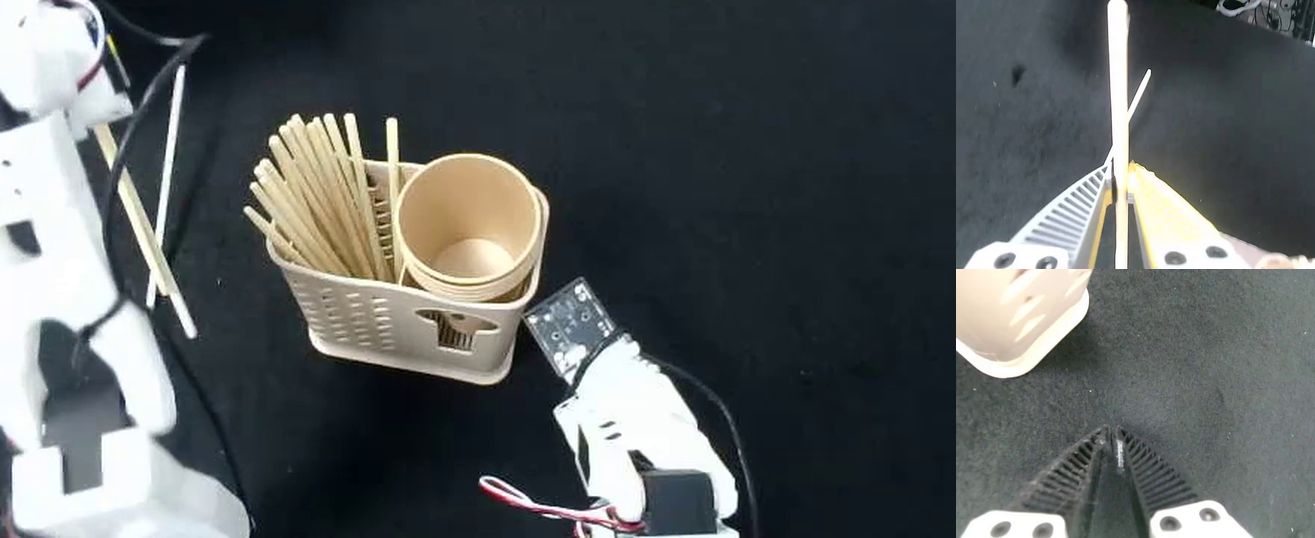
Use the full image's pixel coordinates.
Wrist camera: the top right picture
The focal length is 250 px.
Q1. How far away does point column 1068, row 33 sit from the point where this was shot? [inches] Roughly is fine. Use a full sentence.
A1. The z-distance from the camera to point column 1068, row 33 is 14 in.

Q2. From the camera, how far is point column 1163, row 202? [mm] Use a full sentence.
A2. Measured from the camera, point column 1163, row 202 is 101 mm away.

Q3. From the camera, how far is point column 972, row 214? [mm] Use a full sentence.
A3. Seen from the camera, point column 972, row 214 lies at a depth of 303 mm.

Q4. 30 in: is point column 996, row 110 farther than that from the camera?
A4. No.

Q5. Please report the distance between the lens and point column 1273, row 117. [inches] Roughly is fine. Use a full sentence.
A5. Point column 1273, row 117 lies at roughly 14 in from the camera.

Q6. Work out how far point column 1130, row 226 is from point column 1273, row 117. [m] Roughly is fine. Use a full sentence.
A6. From point column 1130, row 226 to point column 1273, row 117 it is 0.25 m.

